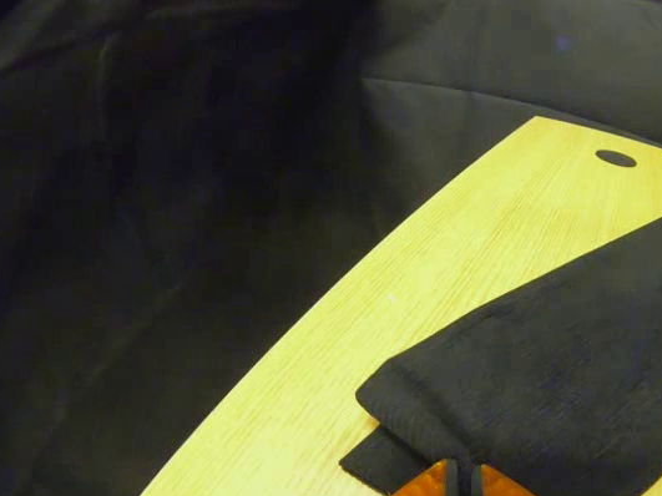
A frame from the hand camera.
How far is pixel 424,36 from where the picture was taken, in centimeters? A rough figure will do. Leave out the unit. 70
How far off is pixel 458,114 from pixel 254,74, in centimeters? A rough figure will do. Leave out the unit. 44
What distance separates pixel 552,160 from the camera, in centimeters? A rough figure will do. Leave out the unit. 35
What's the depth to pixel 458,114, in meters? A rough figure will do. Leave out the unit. 0.75
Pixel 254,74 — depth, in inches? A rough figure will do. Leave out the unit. 20
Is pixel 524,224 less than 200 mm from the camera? nope
